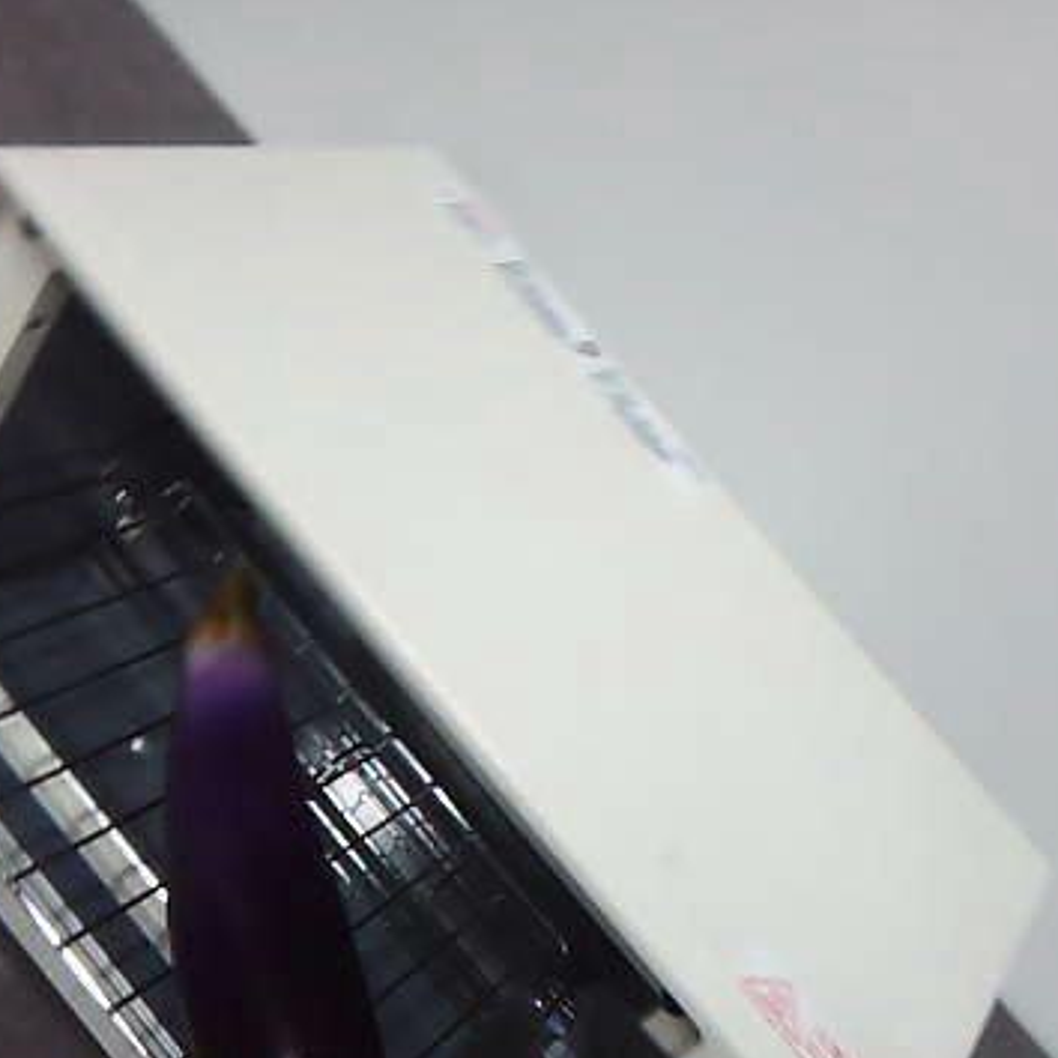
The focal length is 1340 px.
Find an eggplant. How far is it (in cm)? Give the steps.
Pixel: (267, 925)
Endpoints: (168, 908), (325, 862)
Apparent size = sqrt((325 - 168)^2 + (908 - 862)^2) = 164 px
Physical size: about 4.5 cm
Depth = focal length * physical size / apparent size = 1340 * 4.5 / 164 = 36.8 cm
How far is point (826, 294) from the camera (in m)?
0.71
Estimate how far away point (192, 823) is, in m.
0.39
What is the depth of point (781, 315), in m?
0.73
